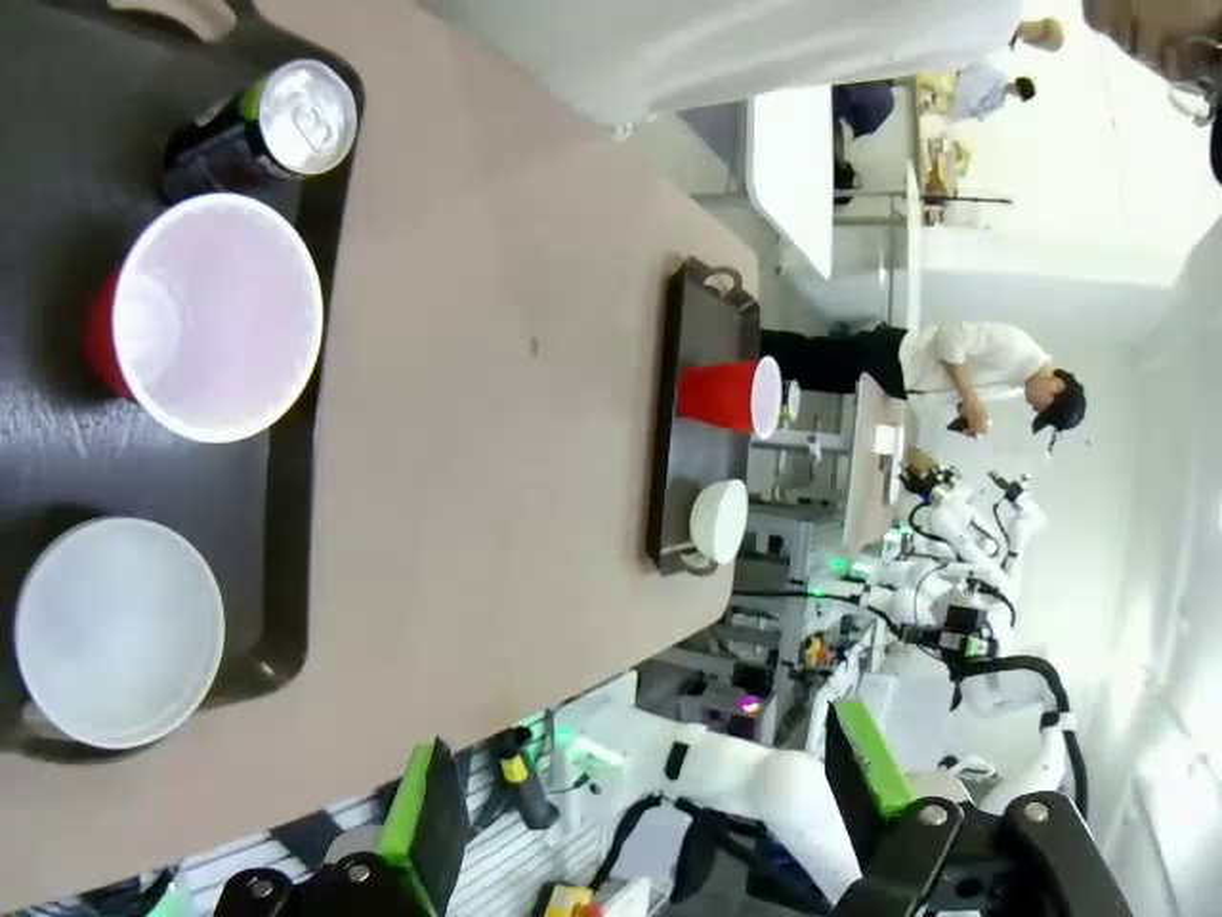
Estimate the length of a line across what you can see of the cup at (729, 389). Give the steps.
Actual size ~ 8.1 cm
Endpoints: (729, 363), (729, 428)
Size in pixels = 428 - 363 = 65 px
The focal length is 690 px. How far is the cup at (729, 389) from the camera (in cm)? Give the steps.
Depth = focal length * actual size / size in pixels = 690 * 8.1 / 65 = 86.0 cm
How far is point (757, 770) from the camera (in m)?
0.88
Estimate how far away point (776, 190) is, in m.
1.17
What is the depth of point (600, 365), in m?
0.69
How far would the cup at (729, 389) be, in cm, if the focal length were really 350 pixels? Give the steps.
Depth = focal length * actual size / size in pixels = 350 * 8.1 / 65 = 43.6 cm
